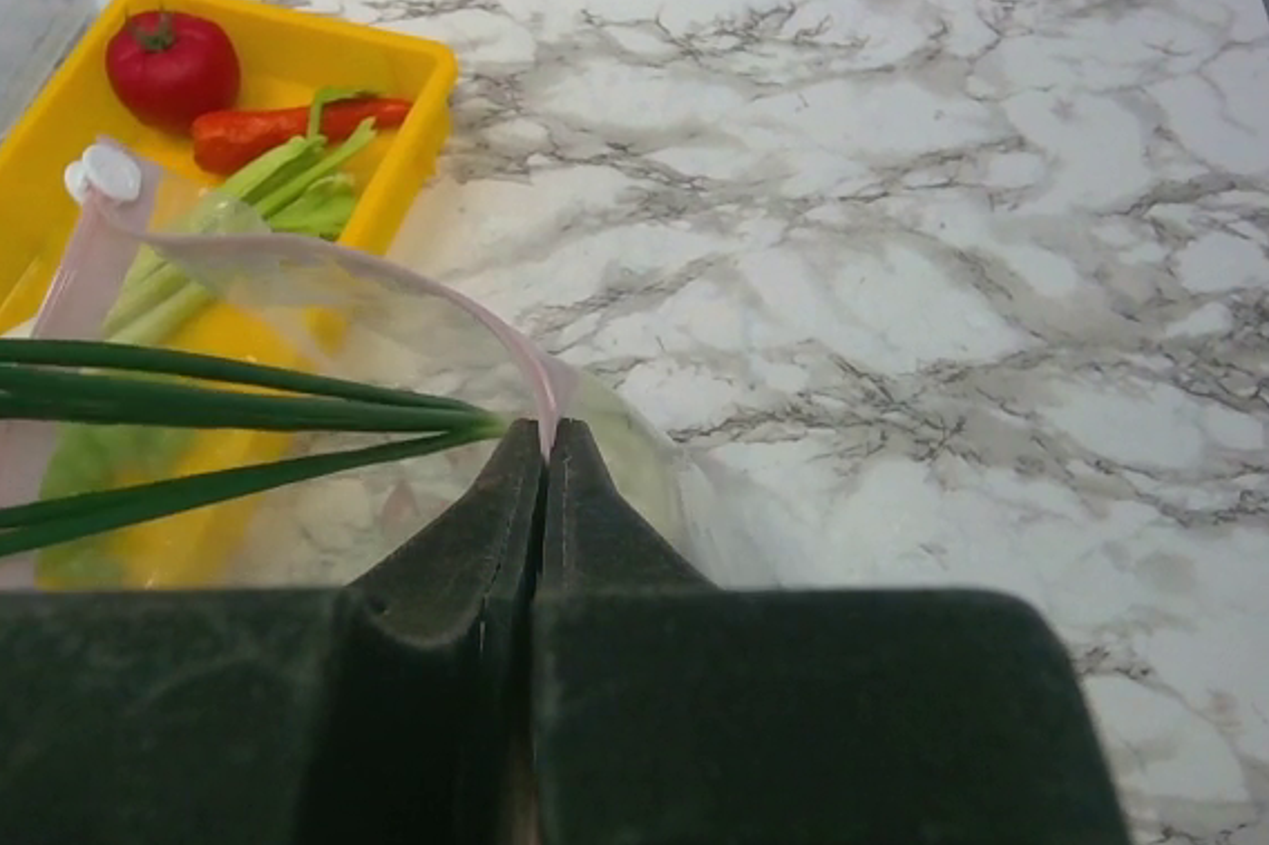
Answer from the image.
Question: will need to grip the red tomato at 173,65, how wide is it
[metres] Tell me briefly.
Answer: The red tomato at 173,65 is roughly 0.078 metres across.

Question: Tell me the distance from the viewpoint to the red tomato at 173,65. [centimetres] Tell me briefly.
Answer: In camera coordinates, the red tomato at 173,65 has a depth of 54.5 centimetres.

